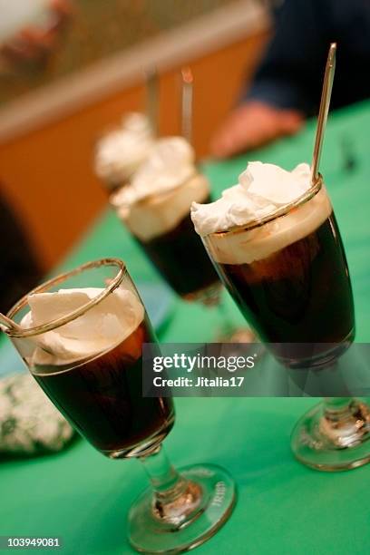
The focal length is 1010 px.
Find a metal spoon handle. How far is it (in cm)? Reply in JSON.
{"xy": [324, 111], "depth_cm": 57.3}
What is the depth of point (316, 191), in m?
0.566
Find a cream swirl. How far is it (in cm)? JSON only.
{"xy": [83, 326], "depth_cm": 56.0}
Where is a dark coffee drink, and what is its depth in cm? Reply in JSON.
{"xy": [291, 282], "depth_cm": 57.7}
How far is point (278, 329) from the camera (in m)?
0.592
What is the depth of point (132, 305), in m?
0.579
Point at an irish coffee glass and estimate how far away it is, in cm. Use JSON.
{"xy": [181, 248], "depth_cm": 77.2}
